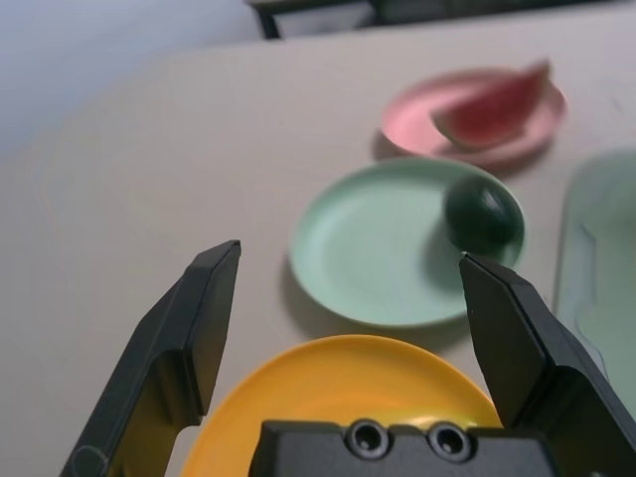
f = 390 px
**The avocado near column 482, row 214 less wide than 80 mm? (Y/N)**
Y

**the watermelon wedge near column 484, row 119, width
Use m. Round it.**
0.05 m

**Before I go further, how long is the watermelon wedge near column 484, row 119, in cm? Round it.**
10 cm

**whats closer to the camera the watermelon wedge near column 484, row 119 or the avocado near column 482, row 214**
the avocado

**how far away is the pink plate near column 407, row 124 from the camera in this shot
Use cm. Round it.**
43 cm

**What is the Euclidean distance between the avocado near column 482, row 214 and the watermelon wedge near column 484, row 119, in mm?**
141 mm

